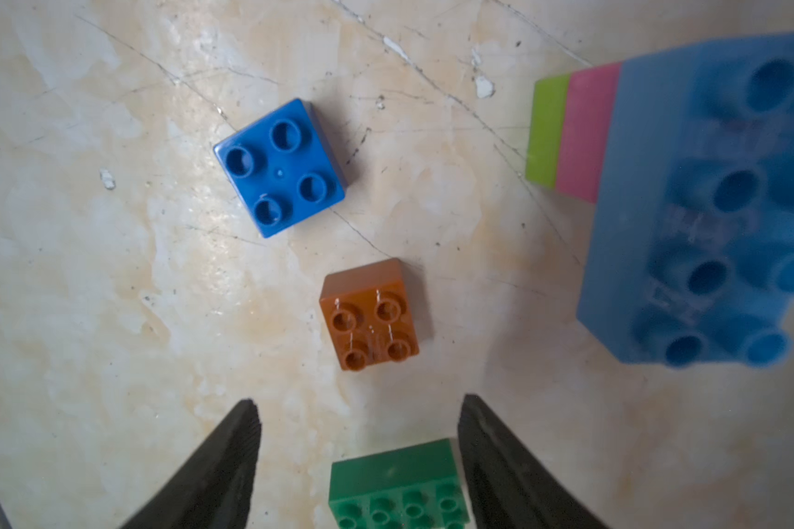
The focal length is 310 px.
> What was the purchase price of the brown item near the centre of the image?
The photo cannot show that.
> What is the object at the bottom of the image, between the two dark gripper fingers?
It is a green toy building brick.
> Which way to the dark blue brick at (280, 169) from the tool tip, left or right? Format: JSON
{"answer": "left"}
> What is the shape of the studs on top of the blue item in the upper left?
The studs are round and cylindrical.
> Using the camera on my hand, how far up or down is the orange brick at (370, 314) from where I point in cm? Format: JSON Count down as positive.
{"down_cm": -1.4}
